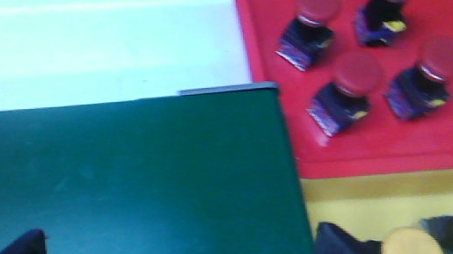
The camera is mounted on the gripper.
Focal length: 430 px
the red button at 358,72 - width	3.6 centimetres
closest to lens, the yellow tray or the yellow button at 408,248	The yellow button
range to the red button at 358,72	33.2 centimetres
